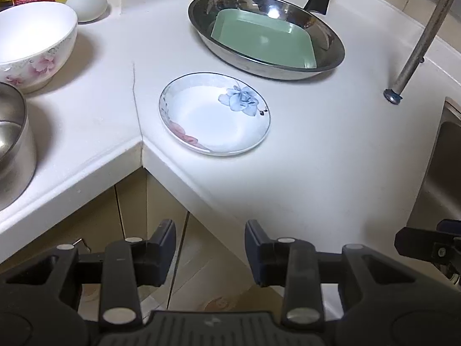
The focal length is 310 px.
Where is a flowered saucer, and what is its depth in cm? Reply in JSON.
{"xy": [214, 113], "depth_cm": 30.6}
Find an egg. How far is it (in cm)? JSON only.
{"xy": [87, 6], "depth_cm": 36.4}
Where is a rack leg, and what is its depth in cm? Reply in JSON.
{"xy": [394, 94], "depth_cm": 38.8}
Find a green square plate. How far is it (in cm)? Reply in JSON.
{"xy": [264, 39], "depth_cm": 41.4}
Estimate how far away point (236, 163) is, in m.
0.273
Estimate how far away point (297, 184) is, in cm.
26.9
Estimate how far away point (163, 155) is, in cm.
26.4
